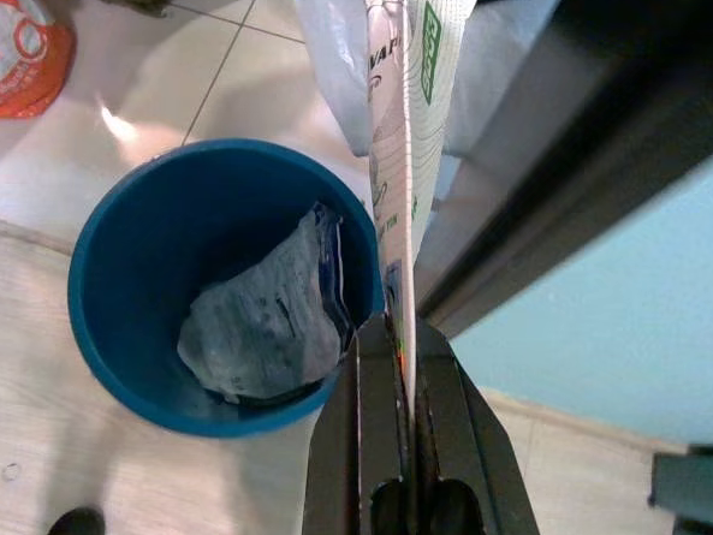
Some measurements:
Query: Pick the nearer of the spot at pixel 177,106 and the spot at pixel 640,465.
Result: The spot at pixel 640,465
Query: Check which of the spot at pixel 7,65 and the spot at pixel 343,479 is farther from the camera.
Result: The spot at pixel 7,65
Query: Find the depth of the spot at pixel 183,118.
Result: ~85.6 cm
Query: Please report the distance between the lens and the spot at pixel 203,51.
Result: ~90.6 cm
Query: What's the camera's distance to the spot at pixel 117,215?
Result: ~48.0 cm
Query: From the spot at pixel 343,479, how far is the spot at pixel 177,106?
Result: ~91.2 cm
